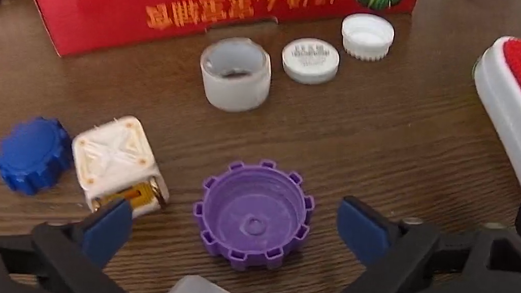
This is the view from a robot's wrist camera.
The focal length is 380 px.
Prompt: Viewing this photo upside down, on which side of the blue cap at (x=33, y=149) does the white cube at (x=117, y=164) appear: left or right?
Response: Left.

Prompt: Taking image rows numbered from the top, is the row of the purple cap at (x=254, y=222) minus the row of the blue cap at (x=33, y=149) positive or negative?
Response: Positive.

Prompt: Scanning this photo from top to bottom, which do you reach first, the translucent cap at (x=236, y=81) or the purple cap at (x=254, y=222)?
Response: The translucent cap.

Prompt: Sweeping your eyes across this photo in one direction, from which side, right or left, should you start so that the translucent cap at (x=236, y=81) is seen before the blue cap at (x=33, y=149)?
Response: Right.

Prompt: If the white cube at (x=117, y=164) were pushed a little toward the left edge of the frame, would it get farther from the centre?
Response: Yes.

